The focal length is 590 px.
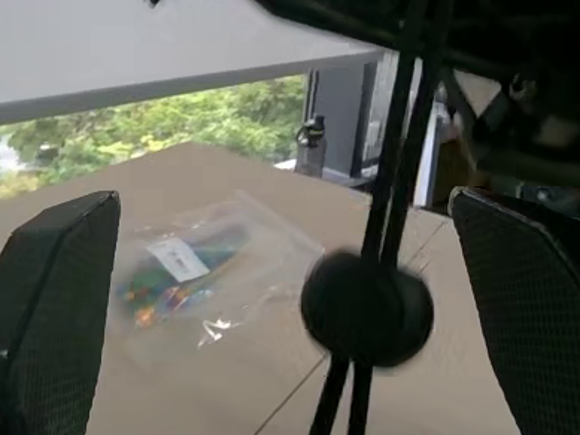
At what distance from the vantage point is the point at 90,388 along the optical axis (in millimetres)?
86

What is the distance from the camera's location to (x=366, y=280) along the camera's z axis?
8.1 cm

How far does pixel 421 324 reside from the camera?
0.079m

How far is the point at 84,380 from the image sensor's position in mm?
81

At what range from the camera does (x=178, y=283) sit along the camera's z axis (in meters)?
0.451

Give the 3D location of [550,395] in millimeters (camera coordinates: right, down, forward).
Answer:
(32, 22, 78)

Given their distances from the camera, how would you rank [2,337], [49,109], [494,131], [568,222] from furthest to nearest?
[49,109] → [494,131] → [568,222] → [2,337]

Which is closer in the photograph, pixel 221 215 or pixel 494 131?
pixel 494 131

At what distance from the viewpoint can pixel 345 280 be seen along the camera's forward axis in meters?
0.083

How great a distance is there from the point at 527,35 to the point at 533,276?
3.8cm

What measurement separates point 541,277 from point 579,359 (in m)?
0.012

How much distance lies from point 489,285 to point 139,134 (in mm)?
994

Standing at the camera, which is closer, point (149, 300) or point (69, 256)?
point (69, 256)

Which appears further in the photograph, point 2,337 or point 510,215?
point 510,215

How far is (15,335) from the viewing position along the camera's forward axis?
0.194 ft

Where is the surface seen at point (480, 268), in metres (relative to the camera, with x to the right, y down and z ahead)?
(0.031, 0.008, 0.100)

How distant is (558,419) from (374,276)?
0.027 metres

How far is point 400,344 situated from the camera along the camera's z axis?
0.079 meters

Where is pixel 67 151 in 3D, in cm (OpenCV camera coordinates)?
(-35.2, -10.4, 89.9)

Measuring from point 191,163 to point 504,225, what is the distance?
0.674 m

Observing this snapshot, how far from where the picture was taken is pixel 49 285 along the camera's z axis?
0.066 metres

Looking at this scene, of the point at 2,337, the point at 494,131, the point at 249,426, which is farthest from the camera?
the point at 249,426

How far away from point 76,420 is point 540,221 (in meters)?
0.067
